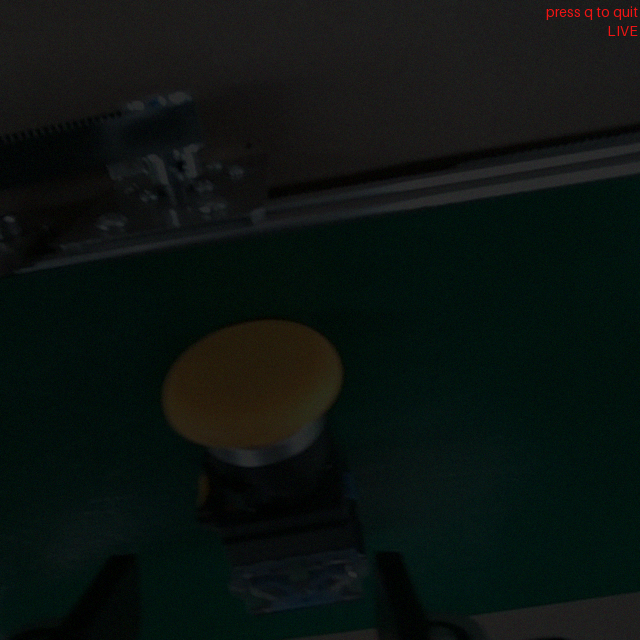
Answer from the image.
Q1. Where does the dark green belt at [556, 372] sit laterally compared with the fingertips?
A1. Close to 7.8 centimeters to the right.

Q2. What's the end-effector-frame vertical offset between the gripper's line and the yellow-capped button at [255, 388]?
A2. 6.0 centimeters up.

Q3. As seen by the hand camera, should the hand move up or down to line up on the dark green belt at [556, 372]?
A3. Up, in its own frame.

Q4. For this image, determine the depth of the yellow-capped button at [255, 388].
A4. Roughly 12.5 centimeters from the viewpoint.

